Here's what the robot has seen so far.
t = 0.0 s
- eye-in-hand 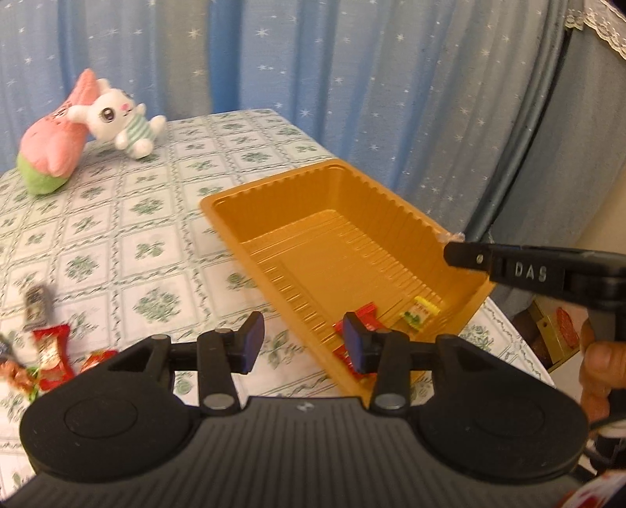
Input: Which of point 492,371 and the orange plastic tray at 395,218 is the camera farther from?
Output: The orange plastic tray at 395,218.
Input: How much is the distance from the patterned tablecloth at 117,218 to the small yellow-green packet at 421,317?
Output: 15.9in.
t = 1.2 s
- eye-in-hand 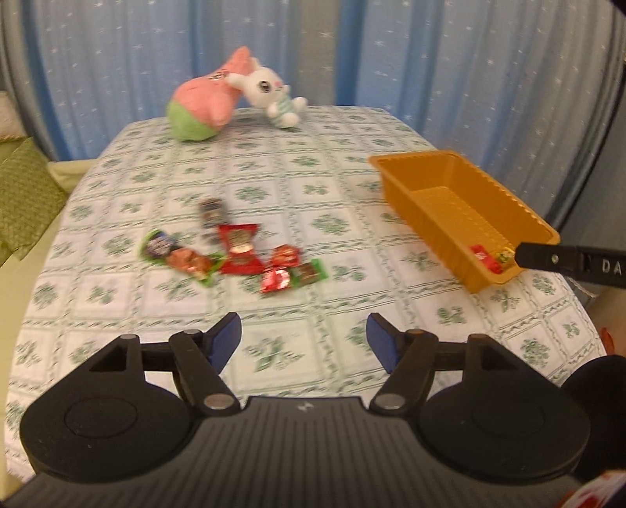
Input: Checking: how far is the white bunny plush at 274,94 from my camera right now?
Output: 22.3in.
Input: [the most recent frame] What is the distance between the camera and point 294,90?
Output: 31.7in.
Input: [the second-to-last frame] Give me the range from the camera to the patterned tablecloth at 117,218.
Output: 13.7in.
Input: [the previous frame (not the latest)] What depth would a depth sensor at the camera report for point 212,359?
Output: 3.1in.
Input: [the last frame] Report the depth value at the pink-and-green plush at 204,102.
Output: 19.7in.
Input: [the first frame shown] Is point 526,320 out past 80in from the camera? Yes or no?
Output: No.
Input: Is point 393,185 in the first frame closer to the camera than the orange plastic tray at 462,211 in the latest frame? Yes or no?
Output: No.
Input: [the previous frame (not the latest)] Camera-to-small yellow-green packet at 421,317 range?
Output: 10.9in.
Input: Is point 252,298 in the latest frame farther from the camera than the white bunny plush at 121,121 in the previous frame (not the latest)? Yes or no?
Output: No.
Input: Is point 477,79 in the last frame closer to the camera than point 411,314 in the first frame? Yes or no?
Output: No.
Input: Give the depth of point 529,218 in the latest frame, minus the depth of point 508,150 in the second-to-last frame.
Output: -21.2in.
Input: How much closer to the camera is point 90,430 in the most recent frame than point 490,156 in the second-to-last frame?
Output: 35.1in.
